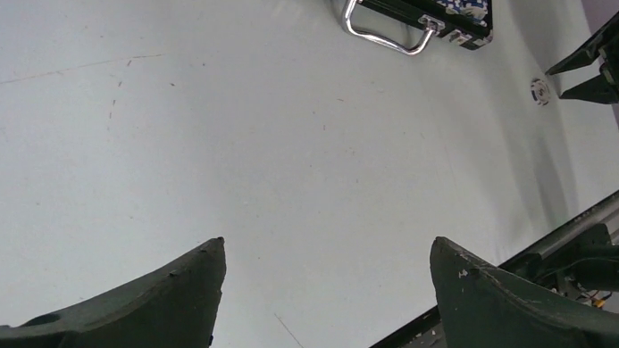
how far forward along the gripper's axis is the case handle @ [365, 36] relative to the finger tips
12.4 in.
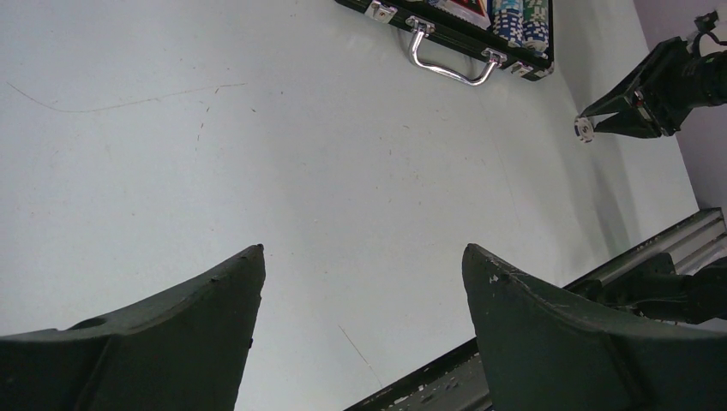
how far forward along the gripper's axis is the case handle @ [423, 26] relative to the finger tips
12.5 in.
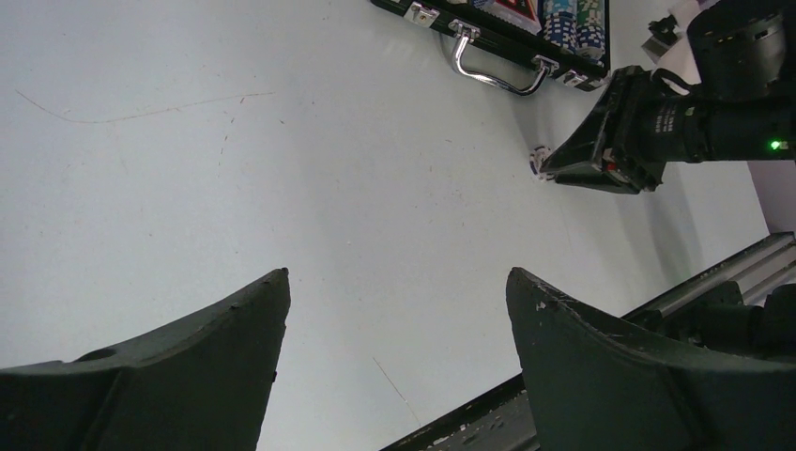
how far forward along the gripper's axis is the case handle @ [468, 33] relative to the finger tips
12.4 in.
